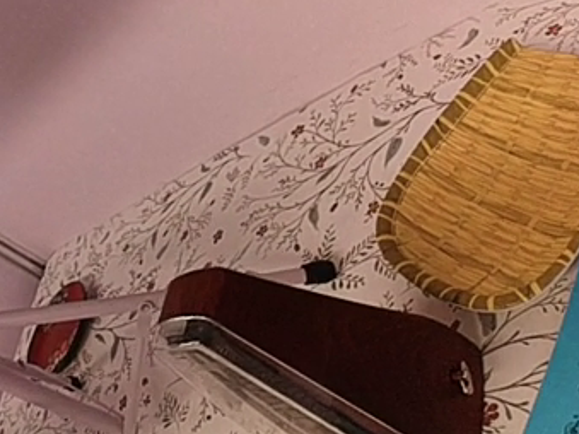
### how far is the spot at pixel [472, 400] from the spot at pixel [497, 217] in real life
In centimeters, please. Answer in JSON.
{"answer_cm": 13}

### i need the depth for the spot at pixel [262, 205]
In centimeters, please. Answer in JSON.
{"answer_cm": 61}

### What's the camera depth reading for the spot at pixel [265, 381]? In centimeters, please. Answer in JSON.
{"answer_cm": 24}

### The spot at pixel [262, 205] and the spot at pixel [57, 255]: distance? In centimeters, please. Answer in JSON.
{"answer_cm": 55}

### Out of the spot at pixel [128, 81] and the spot at pixel [171, 202], which is closer in? Answer in JSON.
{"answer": "spot at pixel [128, 81]"}

### How far is the spot at pixel [472, 400] from where the picture was taken? In centimeters, please. Answer in JSON.
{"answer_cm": 32}

### How far away from the viewer does the spot at pixel [497, 217] sit? In centimeters, please. Answer in JSON.
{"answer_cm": 39}

### Depth of the spot at pixel [57, 255] from the viewer? In centimeters, please. Answer in JSON.
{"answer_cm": 99}

